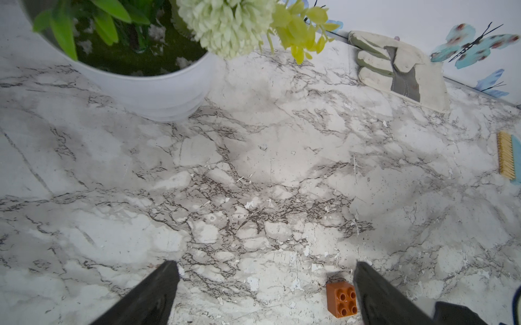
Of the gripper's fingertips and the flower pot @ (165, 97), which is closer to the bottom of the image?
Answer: the gripper's fingertips
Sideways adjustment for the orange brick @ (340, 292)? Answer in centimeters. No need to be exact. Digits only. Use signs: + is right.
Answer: +10
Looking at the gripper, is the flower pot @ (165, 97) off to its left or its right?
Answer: left
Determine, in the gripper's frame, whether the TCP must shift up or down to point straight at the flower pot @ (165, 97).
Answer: up
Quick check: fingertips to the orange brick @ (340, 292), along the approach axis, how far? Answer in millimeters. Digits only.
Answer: 79
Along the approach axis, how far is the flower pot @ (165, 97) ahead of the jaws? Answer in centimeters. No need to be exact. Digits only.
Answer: 10
